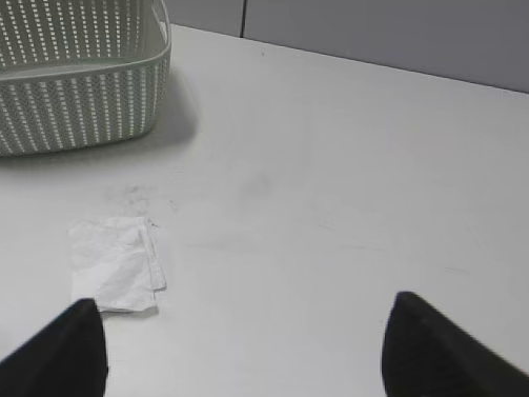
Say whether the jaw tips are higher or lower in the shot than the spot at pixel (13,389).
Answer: higher
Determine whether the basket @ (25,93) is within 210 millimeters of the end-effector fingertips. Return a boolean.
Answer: false
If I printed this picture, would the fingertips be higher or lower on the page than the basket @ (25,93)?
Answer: lower
